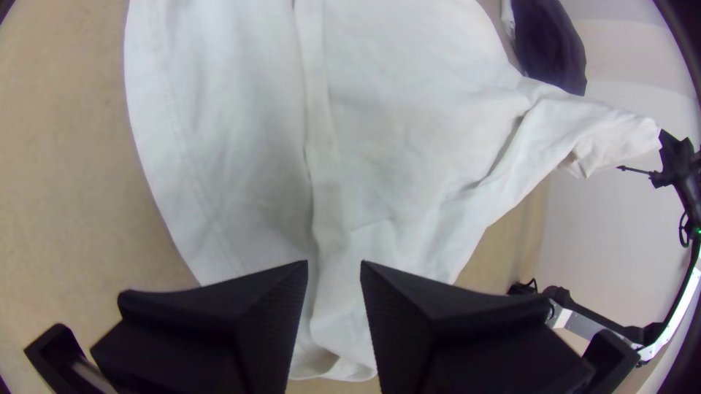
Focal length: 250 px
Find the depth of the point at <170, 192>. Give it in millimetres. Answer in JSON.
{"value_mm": 108}

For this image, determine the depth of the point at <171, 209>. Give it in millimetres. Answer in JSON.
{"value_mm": 109}

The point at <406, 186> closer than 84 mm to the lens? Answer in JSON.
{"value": false}

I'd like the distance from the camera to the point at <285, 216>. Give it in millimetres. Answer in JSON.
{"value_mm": 142}

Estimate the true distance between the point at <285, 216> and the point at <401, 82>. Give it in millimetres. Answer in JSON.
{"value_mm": 124}

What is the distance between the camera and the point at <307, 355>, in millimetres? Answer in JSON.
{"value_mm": 159}

